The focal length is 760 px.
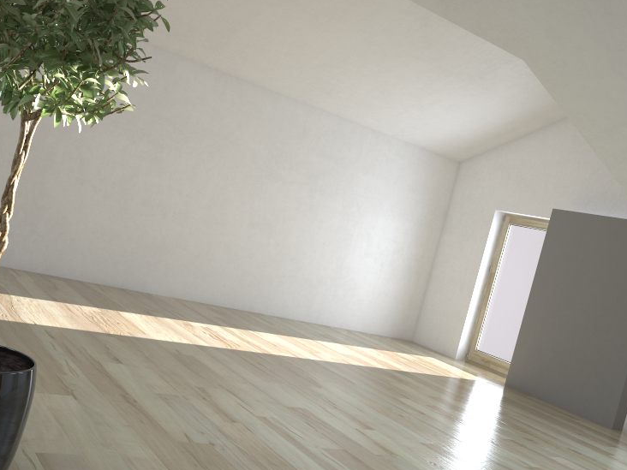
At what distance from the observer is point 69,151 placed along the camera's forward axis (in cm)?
848

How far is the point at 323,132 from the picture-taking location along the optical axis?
32.9 ft

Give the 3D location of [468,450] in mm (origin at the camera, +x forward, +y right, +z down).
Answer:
(5251, 1089, 1522)

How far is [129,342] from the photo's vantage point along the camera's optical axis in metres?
6.02

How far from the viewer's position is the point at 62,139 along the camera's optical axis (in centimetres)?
842

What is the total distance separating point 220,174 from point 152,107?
1.13 metres

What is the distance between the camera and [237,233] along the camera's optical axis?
31.5 ft

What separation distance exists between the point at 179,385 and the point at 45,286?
323cm

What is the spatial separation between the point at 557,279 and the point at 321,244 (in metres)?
3.13

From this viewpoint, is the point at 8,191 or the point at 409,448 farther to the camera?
the point at 409,448

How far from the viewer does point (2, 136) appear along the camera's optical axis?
812 cm

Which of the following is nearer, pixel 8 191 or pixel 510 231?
pixel 8 191

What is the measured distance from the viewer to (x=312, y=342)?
27.9 feet

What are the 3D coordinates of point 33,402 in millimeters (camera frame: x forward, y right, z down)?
(3953, -1425, 860)

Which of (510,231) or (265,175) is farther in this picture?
(510,231)

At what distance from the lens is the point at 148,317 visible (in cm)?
745

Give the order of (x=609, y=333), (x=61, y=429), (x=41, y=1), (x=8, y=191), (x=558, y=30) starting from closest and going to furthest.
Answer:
(x=41, y=1)
(x=8, y=191)
(x=61, y=429)
(x=558, y=30)
(x=609, y=333)

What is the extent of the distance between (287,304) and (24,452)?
6906 mm

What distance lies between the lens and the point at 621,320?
8005 mm

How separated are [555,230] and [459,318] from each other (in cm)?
212

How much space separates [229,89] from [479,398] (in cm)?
466

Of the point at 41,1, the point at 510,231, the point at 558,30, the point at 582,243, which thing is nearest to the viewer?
the point at 41,1

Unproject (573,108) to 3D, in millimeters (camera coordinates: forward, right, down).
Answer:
(5501, 1905, -929)
